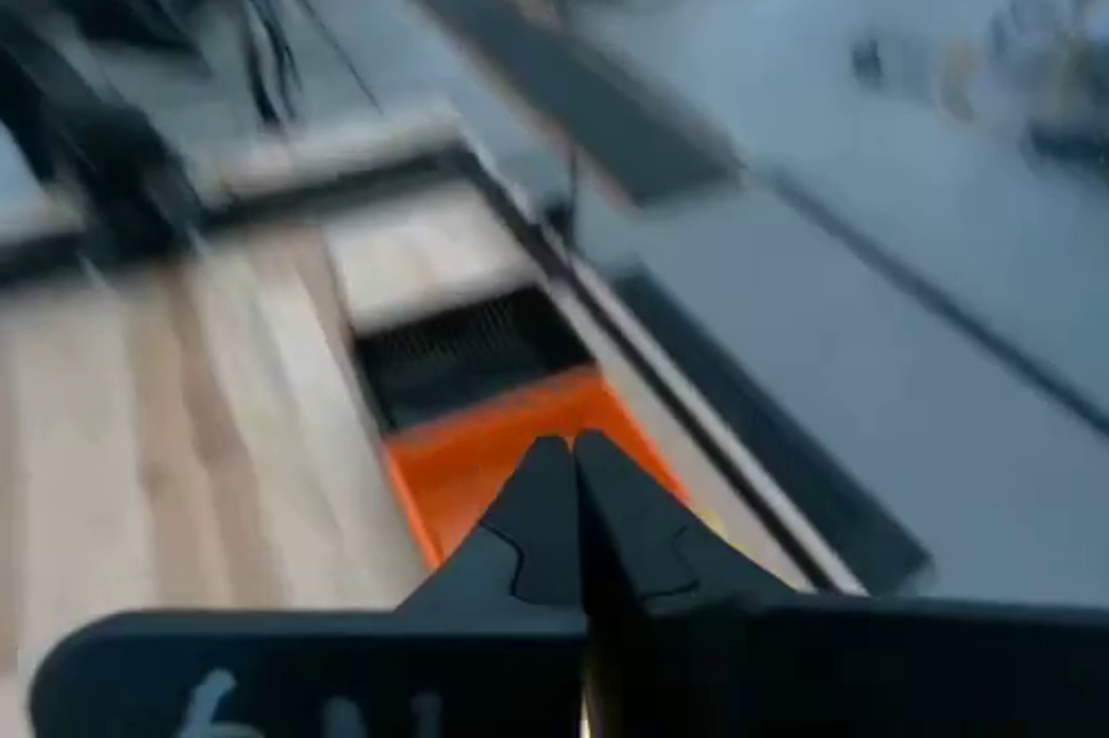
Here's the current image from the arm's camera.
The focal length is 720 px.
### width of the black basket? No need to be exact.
~74 millimetres

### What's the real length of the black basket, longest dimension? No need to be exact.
~157 millimetres

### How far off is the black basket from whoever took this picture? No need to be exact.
~584 millimetres

